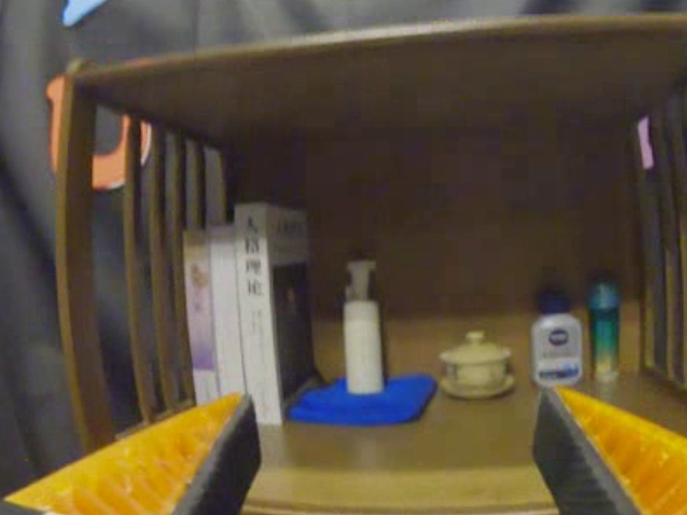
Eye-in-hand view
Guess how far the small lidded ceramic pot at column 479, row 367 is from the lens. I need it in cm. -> 61.7
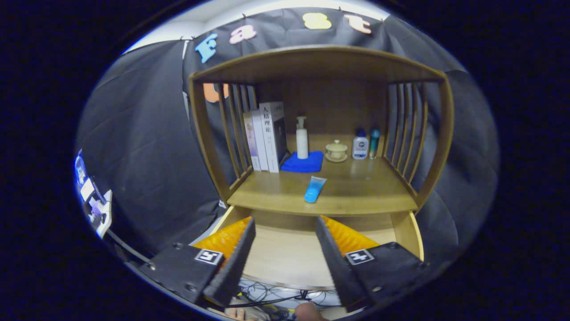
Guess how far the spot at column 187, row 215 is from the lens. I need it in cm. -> 97.0
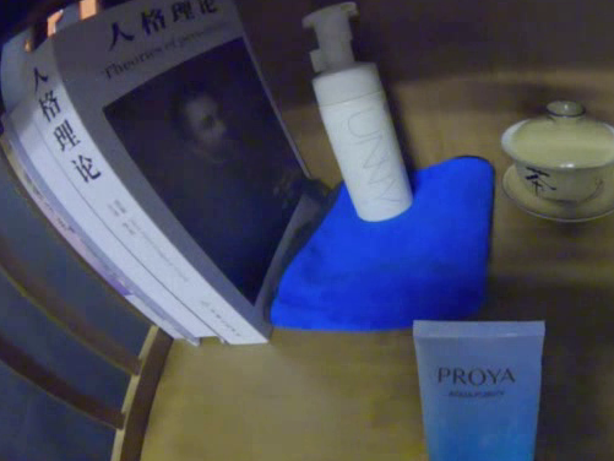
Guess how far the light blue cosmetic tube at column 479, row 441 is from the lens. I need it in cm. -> 9.4
